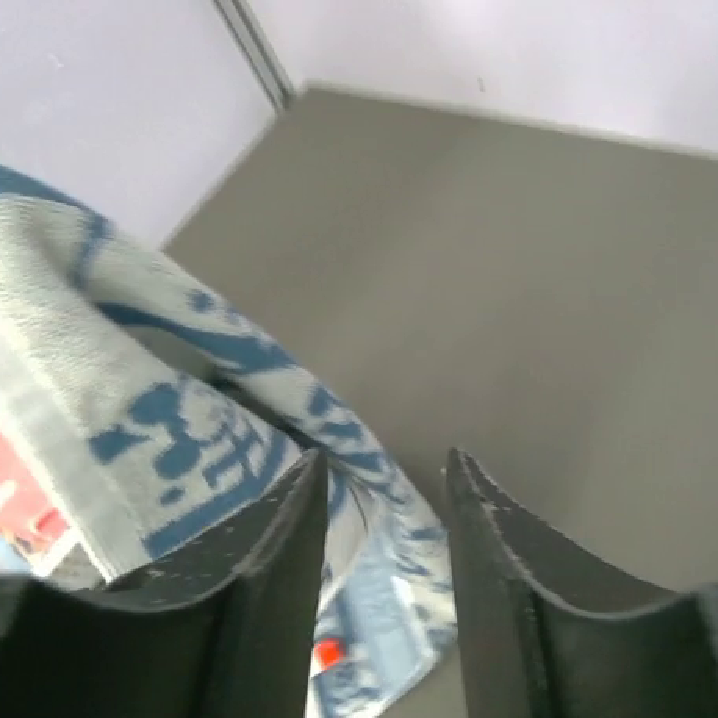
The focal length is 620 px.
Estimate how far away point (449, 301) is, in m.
0.569
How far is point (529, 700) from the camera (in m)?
0.062
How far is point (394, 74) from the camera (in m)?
0.721
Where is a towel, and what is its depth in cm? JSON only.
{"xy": [149, 407], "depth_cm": 17.1}
